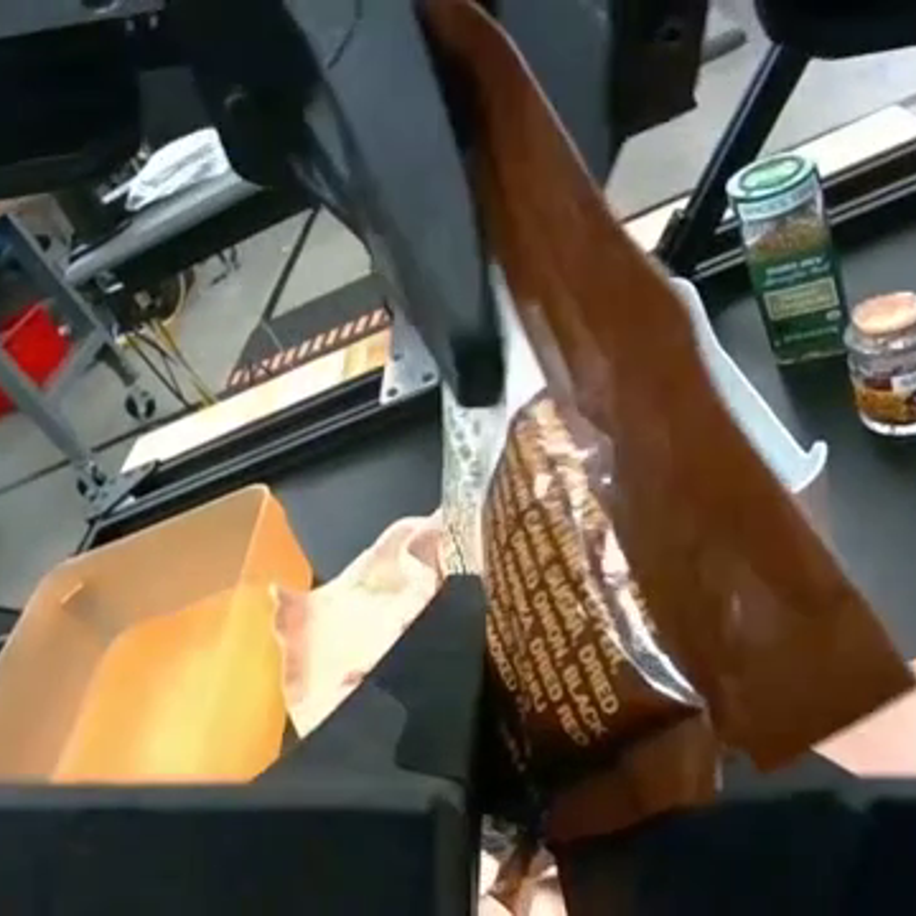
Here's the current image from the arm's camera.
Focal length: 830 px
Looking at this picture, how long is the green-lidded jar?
11.4cm
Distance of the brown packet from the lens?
5.5cm
